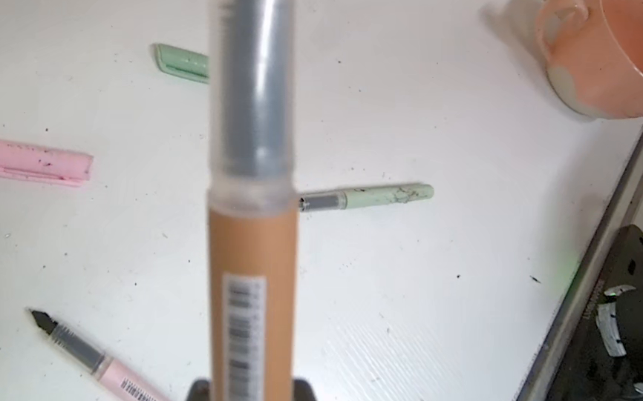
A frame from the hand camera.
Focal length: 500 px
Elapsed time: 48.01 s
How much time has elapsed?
48.01 s
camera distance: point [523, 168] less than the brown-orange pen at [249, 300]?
No.
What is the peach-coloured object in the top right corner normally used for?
Holding drinks
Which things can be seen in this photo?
There are pens and pen caps in brown-orange, pink and green, a peach-coloured cup, and part of a dark object at the right edge, all around a white surface.
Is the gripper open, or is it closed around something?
It appears to be closed around the item in the middle of the view, though little of the gripper is visible.
